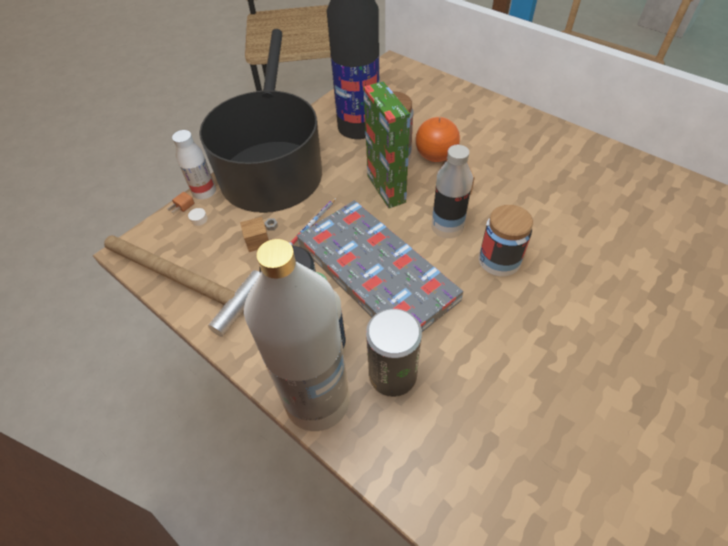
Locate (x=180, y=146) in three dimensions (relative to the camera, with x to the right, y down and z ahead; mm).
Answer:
(-302, -209, 806)

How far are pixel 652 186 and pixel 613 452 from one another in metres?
0.51

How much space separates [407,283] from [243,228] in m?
0.28

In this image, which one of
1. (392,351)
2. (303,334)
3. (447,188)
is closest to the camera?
(303,334)

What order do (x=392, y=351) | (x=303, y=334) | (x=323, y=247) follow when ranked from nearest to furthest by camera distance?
(x=303, y=334), (x=392, y=351), (x=323, y=247)

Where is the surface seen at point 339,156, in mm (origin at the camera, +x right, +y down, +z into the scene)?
(-47, -227, 951)

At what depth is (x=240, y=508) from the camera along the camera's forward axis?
4.697 ft

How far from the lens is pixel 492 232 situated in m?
0.71

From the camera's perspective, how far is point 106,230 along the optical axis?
211.4 centimetres

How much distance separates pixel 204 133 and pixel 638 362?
0.77 metres

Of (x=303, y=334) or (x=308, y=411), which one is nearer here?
(x=303, y=334)

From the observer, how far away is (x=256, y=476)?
148.3 cm

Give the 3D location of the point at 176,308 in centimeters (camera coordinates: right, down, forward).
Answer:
(-28.7, 5.5, 75.2)

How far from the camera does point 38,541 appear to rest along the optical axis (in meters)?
0.63

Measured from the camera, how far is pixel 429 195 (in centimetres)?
87.9

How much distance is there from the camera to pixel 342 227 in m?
0.80

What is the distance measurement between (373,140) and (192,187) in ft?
1.09

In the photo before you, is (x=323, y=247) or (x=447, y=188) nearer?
(x=447, y=188)

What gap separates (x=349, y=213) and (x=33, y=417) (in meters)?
1.46

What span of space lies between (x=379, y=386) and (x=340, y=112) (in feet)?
1.82

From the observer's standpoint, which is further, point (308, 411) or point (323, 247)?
point (323, 247)

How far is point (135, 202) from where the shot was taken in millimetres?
2212

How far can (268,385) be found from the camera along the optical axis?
671 millimetres
